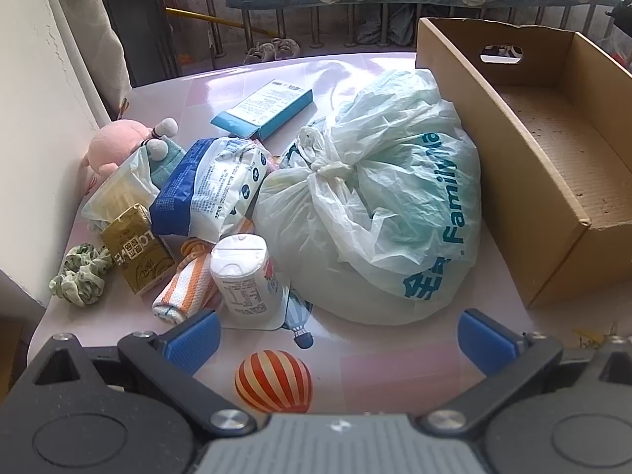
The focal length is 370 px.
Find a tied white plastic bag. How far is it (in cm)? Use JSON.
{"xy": [370, 217], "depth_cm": 28.3}
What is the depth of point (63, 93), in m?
0.374
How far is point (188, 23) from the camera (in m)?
1.345
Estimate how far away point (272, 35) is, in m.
1.468
